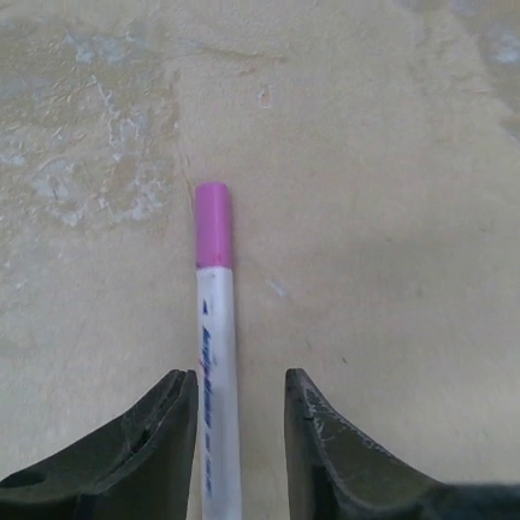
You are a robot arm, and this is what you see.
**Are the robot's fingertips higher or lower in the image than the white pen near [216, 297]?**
lower

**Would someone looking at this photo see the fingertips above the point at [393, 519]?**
yes

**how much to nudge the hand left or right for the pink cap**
left by 1.2 centimetres

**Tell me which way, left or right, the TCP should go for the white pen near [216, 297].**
left

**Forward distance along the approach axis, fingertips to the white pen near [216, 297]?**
~3.6 centimetres

